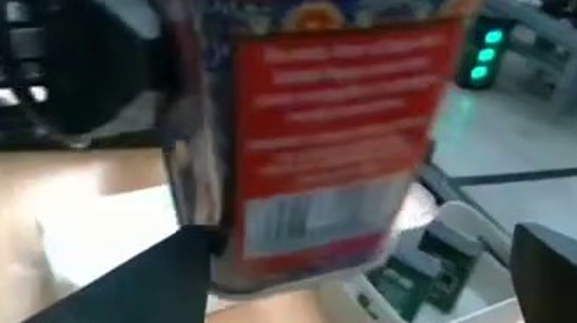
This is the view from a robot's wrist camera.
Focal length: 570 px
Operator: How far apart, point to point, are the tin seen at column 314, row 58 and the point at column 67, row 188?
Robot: Approx. 63.6 centimeters.
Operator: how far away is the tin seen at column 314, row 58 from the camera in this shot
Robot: Approx. 8.7 centimeters.
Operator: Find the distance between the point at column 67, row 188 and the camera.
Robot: Approx. 66.6 centimeters.
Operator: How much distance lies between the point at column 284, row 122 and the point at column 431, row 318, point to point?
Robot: Approx. 54.1 centimeters.
